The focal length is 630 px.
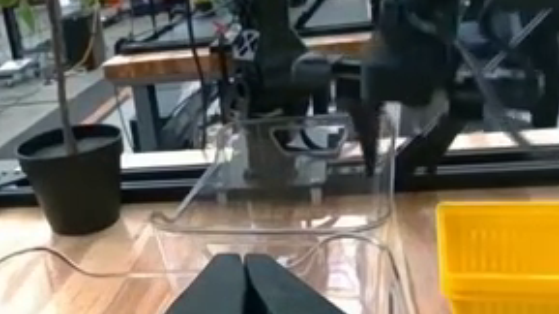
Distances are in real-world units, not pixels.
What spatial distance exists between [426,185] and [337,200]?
0.104 m

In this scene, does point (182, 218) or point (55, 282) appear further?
point (182, 218)

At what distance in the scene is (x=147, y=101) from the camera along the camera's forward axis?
2015 mm

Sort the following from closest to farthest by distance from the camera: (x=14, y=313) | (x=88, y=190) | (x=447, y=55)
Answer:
(x=447, y=55)
(x=14, y=313)
(x=88, y=190)

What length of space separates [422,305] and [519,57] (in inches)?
8.23

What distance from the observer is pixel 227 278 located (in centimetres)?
9.1

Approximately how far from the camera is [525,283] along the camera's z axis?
0.405 meters

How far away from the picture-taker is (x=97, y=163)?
0.685 meters

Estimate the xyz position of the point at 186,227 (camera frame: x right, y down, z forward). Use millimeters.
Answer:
(-106, 80, 700)

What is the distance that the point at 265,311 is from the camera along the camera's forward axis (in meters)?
0.083

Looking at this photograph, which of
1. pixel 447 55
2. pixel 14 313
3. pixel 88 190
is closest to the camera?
pixel 447 55

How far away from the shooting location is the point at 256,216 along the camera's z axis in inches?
28.05

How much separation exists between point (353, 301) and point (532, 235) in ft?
0.488

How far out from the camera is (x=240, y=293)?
0.284 feet

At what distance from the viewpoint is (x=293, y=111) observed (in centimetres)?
73.4

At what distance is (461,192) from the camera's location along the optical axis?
732 millimetres

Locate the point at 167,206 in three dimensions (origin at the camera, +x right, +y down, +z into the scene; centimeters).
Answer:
(-14.0, 6.1, 76.3)

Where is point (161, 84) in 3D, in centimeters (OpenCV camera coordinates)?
(-39.4, -24.0, 205.7)

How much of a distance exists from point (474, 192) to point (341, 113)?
17.4 centimetres

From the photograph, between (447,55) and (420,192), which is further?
(420,192)

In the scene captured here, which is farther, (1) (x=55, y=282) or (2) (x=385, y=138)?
(2) (x=385, y=138)

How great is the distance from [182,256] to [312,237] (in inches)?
5.27

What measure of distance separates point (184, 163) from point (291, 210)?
0.644 feet
